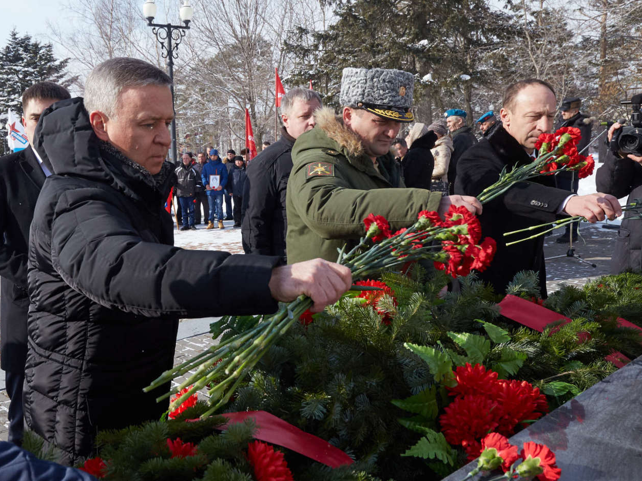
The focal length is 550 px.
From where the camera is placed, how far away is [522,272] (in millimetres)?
2383

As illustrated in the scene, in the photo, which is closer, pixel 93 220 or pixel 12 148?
pixel 93 220

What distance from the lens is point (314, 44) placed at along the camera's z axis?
23627 millimetres

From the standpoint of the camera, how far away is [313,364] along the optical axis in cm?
147

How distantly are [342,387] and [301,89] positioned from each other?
11.1 feet

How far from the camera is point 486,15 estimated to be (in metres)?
22.8

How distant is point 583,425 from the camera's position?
1226 millimetres

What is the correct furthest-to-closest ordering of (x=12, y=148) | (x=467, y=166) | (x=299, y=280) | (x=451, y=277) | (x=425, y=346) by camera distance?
(x=12, y=148), (x=467, y=166), (x=451, y=277), (x=425, y=346), (x=299, y=280)

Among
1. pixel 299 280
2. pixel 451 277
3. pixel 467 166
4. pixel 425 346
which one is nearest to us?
pixel 299 280

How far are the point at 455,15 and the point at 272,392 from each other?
2309cm

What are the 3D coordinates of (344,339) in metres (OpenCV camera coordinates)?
(0.07, 0.28, 1.58)

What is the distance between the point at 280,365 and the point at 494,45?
23.9 meters

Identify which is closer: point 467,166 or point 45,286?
point 45,286

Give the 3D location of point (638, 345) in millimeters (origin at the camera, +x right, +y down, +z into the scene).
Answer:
(1105, 365, 1921)

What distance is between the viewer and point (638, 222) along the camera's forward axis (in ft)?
11.8

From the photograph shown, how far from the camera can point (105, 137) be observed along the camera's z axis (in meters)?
1.55

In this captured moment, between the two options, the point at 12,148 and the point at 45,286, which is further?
the point at 12,148

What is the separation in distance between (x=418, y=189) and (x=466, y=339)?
49 cm

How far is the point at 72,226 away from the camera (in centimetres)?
128

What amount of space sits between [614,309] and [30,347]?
82.1 inches

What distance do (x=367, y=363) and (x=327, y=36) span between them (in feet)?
77.6

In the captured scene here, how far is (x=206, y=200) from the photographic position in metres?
14.7

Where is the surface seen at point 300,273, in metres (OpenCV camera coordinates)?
(-0.04, 0.07, 1.11)
